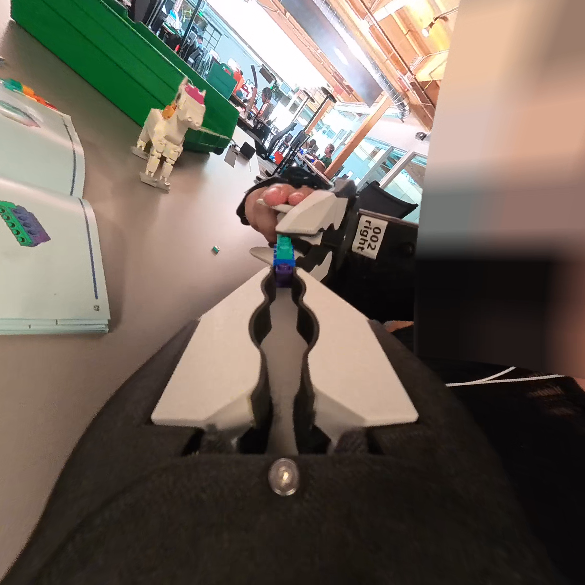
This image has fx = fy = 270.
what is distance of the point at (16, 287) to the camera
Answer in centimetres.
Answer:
12.8 centimetres from the camera.
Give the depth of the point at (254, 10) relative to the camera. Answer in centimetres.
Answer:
Looks like 496.0 centimetres.
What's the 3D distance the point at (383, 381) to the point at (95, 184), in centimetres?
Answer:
About 28.9 centimetres.
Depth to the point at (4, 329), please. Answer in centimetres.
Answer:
Looks like 11.6 centimetres.
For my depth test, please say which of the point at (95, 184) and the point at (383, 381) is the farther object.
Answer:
The farther one is the point at (95, 184).
